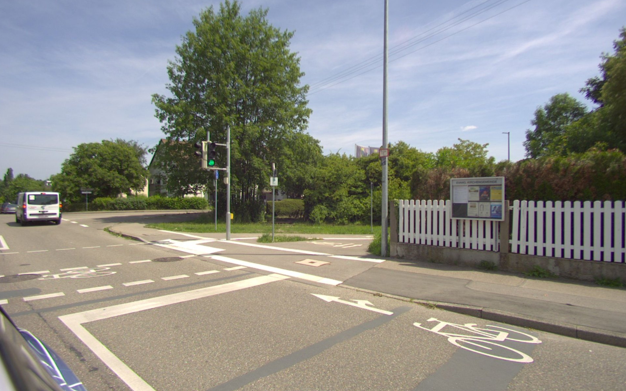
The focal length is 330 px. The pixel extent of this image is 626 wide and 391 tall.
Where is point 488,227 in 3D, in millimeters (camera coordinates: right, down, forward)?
(3686, 657, 6921)

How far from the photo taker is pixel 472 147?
2614cm

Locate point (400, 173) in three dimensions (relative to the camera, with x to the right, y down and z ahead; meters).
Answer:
(6.32, -1.59, 23.79)

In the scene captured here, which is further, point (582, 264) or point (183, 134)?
point (183, 134)

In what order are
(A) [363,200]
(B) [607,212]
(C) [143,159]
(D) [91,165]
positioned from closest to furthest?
(B) [607,212]
(A) [363,200]
(D) [91,165]
(C) [143,159]

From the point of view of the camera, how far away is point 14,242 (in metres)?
11.7

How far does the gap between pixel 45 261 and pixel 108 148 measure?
43785mm

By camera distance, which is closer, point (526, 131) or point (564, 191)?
point (564, 191)

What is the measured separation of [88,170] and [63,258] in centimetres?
4298

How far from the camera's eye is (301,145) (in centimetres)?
2450

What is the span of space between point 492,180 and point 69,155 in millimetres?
51359

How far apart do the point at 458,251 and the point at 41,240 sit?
48.7 feet

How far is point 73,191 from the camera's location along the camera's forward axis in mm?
41523

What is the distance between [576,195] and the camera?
615cm

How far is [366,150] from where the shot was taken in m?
39.6

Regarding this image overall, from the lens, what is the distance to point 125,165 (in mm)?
44541

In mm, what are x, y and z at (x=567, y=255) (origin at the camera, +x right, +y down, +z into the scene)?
(4523, 1035, 5890)

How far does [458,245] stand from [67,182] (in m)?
48.4

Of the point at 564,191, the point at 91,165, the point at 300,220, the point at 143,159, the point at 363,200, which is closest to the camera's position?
the point at 564,191

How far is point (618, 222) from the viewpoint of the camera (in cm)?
550

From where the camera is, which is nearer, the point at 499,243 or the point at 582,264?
the point at 582,264

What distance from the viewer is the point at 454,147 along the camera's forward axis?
28369 mm

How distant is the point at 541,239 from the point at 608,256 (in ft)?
3.13
